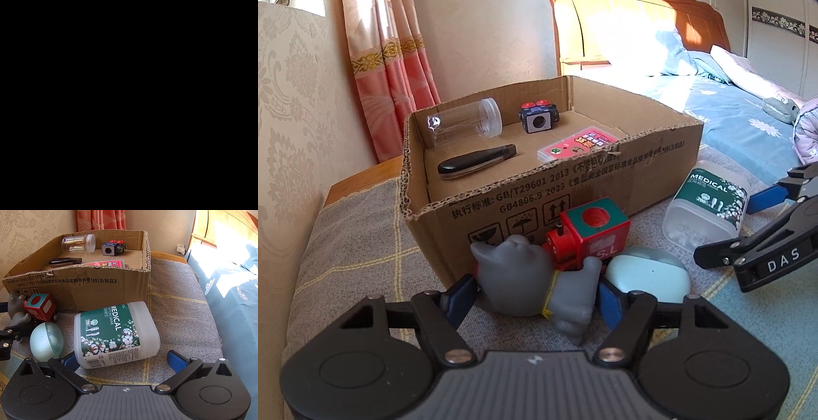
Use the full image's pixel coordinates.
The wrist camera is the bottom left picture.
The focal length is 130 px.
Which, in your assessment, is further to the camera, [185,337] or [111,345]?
[185,337]

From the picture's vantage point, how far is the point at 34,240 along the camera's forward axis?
348mm

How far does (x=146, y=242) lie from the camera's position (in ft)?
0.671

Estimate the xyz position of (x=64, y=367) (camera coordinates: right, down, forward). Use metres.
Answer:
(-0.042, 0.034, 0.070)

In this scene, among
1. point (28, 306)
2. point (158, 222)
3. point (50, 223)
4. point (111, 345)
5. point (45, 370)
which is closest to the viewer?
point (45, 370)

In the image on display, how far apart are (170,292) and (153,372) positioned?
154mm

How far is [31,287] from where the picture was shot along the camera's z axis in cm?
14.5

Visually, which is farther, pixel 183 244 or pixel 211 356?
pixel 183 244

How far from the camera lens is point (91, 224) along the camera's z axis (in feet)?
2.074

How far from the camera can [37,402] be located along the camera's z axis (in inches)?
1.36

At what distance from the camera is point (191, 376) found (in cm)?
6.6

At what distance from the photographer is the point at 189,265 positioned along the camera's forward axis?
3.304 feet

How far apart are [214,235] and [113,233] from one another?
1116 millimetres

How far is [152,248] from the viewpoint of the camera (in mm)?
1232

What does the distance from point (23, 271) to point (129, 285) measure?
0.229m

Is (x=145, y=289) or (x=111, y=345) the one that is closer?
(x=111, y=345)

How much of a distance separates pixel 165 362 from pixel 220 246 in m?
1.246

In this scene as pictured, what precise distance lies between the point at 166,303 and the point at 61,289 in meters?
0.164

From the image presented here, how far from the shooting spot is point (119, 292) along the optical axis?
0.149m

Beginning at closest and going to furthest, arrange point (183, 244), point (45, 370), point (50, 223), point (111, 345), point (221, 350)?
point (45, 370)
point (111, 345)
point (221, 350)
point (50, 223)
point (183, 244)

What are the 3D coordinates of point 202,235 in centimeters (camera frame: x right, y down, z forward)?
(68.4, -74.0, 86.9)

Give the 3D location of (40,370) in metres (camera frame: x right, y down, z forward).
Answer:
(-0.056, 0.034, 0.061)

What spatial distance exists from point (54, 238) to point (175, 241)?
1.258 meters
